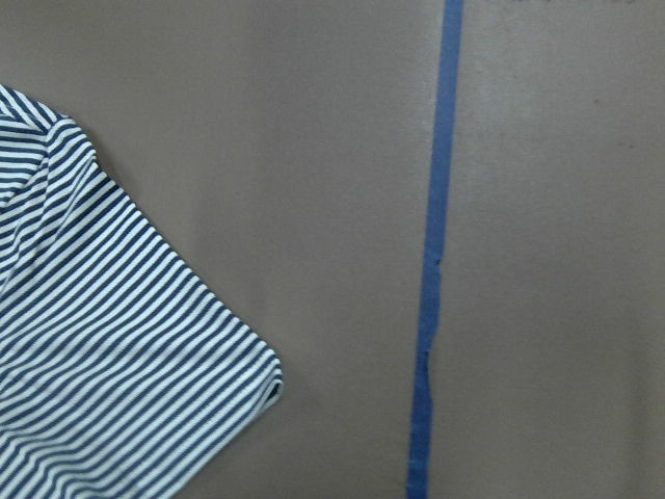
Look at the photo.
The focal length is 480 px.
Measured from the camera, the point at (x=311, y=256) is 0.257 m away.
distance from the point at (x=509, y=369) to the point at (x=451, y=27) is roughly 0.187 m
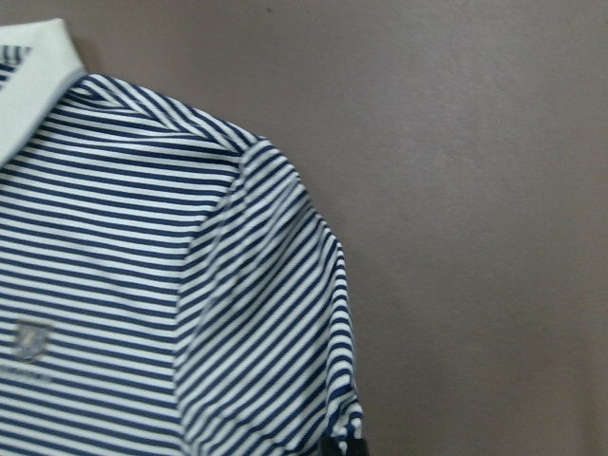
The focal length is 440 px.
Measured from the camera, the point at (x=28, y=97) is 0.245 m away.
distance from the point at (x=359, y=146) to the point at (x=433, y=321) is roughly 0.101 m
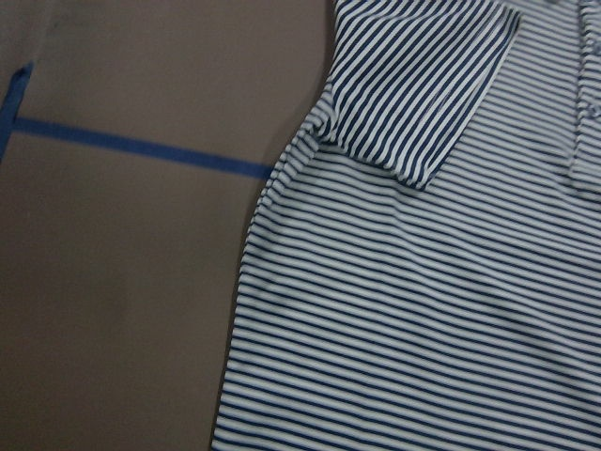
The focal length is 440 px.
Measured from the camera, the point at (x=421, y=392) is 0.259 m away.
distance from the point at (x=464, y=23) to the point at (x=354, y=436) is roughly 0.284 m
